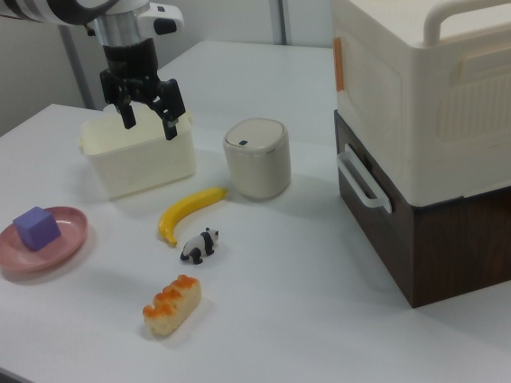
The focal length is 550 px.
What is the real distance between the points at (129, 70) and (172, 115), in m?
0.093
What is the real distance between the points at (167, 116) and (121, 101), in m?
0.088
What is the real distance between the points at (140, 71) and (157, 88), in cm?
3.7
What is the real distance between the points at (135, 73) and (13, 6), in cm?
18.6
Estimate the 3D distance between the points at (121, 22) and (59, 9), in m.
0.110
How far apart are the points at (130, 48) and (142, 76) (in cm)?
4.4
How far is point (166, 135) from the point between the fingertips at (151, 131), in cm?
4.9
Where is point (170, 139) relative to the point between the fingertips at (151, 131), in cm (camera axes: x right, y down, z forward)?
3.7, 1.5, -2.9
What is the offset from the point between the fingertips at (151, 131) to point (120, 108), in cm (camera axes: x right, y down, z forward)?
-4.9, -3.7, -1.0
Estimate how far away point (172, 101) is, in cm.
84.1
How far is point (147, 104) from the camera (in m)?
0.858
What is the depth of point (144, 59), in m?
0.817
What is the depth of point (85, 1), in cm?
68.2
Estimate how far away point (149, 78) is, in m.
0.836
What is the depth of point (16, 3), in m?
0.696
